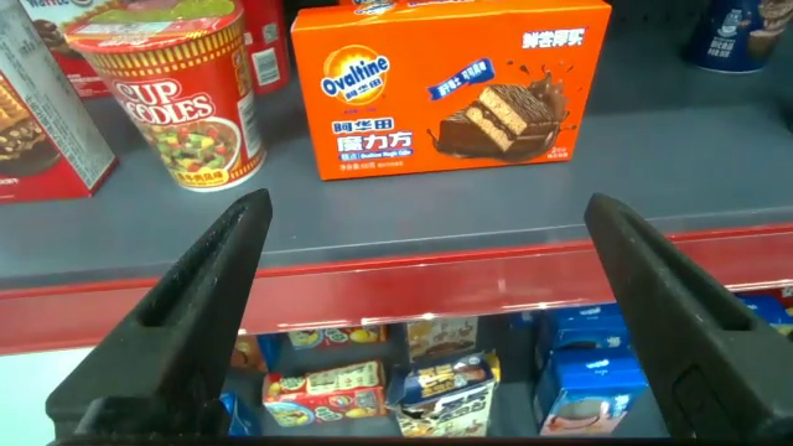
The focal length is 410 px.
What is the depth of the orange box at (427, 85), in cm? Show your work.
Real size ~ 17.1 cm
Endpoints: (303, 95), (593, 72)
Size in pixels = sqrt((593 - 303)**2 + (95 - 72)**2) = 291 px
Distance from the camera = focal length * real size / size in pixels = 410 * 17.1 / 291 = 24.1 cm
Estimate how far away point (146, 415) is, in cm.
6.2
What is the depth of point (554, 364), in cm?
48.9
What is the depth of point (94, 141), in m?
0.291
